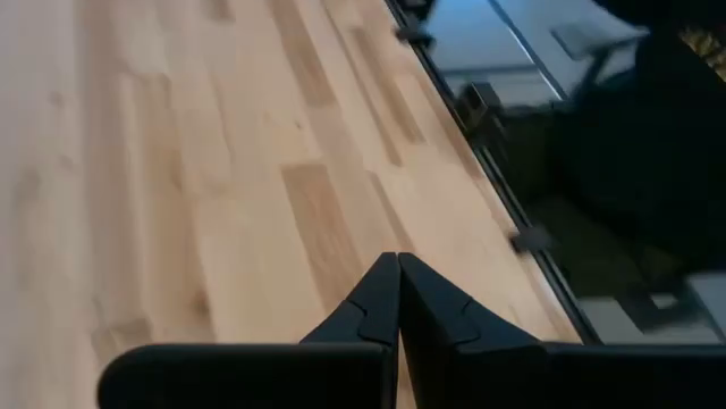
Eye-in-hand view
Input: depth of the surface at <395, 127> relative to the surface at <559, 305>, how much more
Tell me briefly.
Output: Just about 2.6 inches.
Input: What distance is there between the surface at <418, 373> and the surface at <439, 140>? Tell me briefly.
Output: Around 15.6 inches, point to point.
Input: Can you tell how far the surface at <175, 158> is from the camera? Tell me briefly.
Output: Around 14.1 inches.
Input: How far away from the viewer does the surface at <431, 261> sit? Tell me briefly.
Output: Estimated at 14.5 inches.
